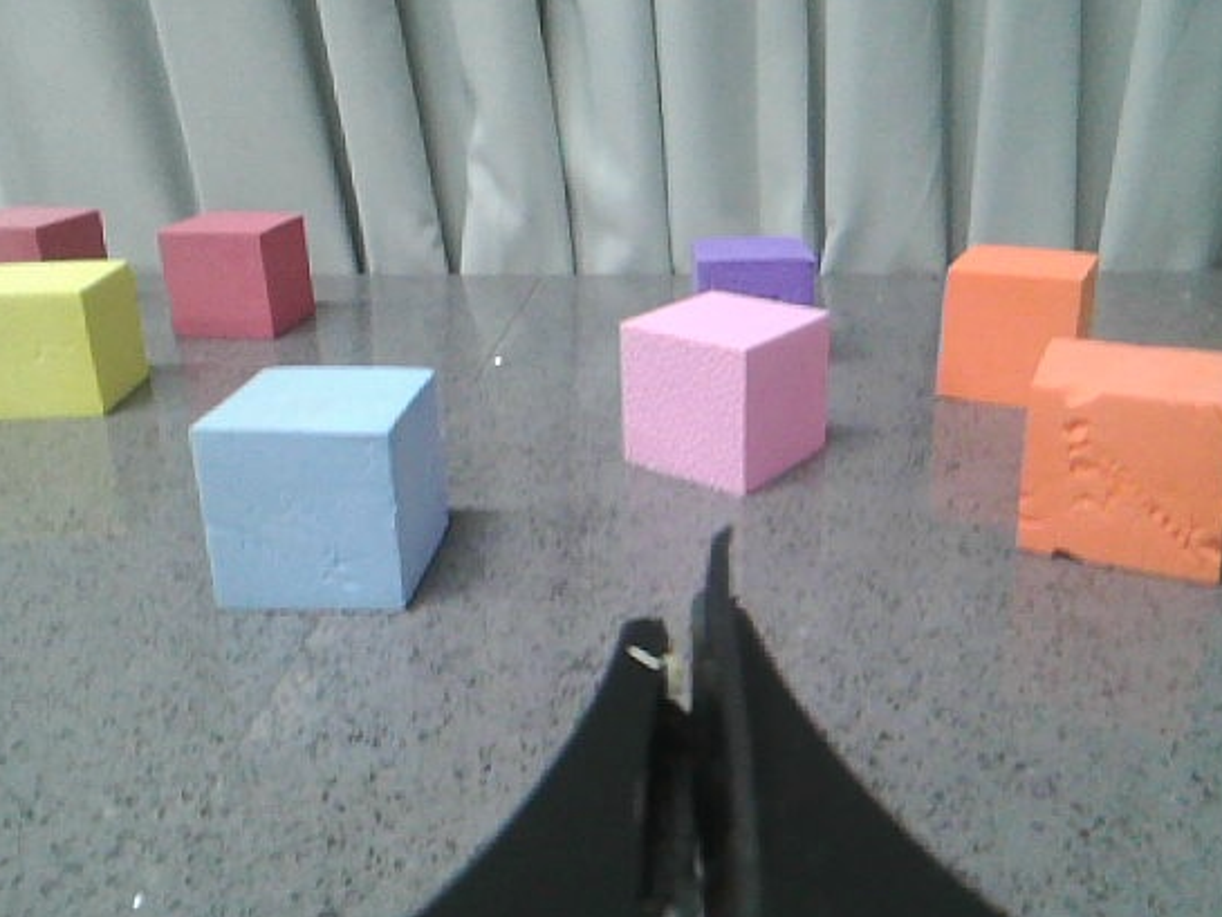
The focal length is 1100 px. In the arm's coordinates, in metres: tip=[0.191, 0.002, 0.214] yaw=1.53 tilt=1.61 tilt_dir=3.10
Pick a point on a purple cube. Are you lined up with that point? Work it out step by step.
Purple cube: pixel (772, 267)
Spot straight below the gripper: below the picture
Gap right in the picture ≈ 0.042 m
Gap up in the picture ≈ 0.437 m
Picture right, in the arm's axes = (cos(yaw), sin(yaw)) = (cos(1.53), sin(1.53)) = (0.041, 0.999)
Picture up, in the arm's axes = (-sin(yaw), cos(yaw)) = (-0.999, 0.041)
Move = gap right × picture right + gap up × picture up = 0.042 × (0.041, 0.999) + 0.437 × (-0.999, 0.041) = (-0.435, 0.060) m
New position = tip + move = (0.191, 0.002) + (-0.435, 0.060) = (-0.244, 0.062) m
Distance to move = √((-0.435)² + 0.060²) = 0.439 m
Lined up (within 0.02 m)? 0.439 ≥ 0.02, so no
